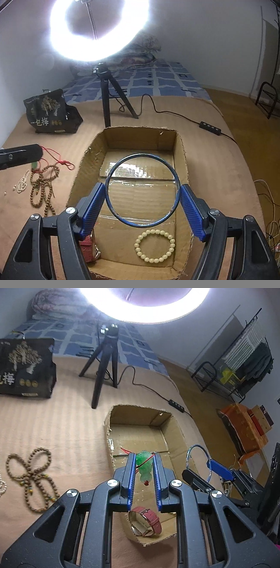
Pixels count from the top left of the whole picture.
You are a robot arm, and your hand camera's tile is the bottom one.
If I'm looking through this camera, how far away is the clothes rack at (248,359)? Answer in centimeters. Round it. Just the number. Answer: 138
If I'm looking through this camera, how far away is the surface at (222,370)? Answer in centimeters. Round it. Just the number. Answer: 170
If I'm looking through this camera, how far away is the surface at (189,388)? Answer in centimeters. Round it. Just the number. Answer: 152
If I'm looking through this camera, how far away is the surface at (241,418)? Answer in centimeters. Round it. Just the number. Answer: 124
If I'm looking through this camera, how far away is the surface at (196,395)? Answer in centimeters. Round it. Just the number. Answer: 151
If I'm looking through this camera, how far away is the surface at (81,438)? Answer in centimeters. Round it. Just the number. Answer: 26
